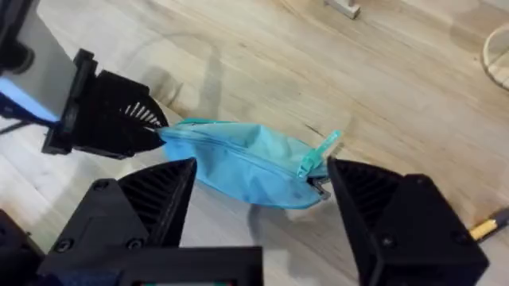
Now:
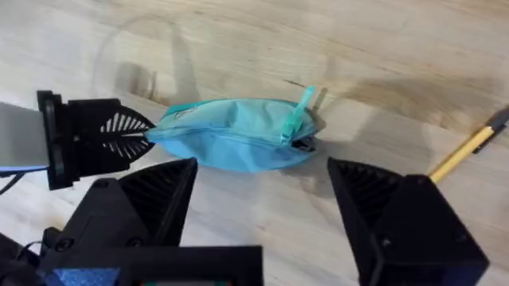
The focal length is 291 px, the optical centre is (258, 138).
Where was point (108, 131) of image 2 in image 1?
[125, 114]
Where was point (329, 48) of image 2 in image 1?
[354, 109]
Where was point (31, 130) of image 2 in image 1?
[61, 78]
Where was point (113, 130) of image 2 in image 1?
[130, 115]
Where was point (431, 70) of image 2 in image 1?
[444, 153]
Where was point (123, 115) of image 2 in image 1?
[144, 106]
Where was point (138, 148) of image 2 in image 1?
[148, 141]
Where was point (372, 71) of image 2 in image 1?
[390, 140]
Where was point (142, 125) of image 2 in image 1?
[158, 122]
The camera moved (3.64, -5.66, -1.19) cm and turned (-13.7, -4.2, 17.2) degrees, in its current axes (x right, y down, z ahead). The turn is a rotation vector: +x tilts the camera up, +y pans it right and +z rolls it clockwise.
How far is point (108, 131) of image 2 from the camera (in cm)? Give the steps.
Same point in image 1: (125, 114)
Lens distortion: small
Corrected for the turn = (125, 114) rotated by (13.7, 4.2, -17.2) degrees = (134, 83)
Parallax in y = 83 − 131 = -48 px
Pixels from centre = 83 − 138 = -55 px
Depth = (focal length × move down − pixels from centre × move ahead) / parallax = (291 × (-5.66) − (-55) × (-1.19)) / (-48) = (-1647.06 − 65.45) / (-48) = -1712.51 / (-48) = 35.7 cm
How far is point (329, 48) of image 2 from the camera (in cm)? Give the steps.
Same point in image 1: (354, 109)
Lens distortion: small
Corrected for the turn = (354, 109) rotated by (13.7, 4.2, -17.2) degrees = (360, 1)
Parallax in y = 1 − 48 = -47 px
Pixels from centre = 1 − 138 = -137 px
Depth = (focal length × move down − pixels from centre × move ahead) / parallax = (291 × (-5.66) − (-137) × (-1.19)) / (-47) = (-1647.06 − 163.03) / (-47) = -1810.09 / (-47) = 38.5 cm
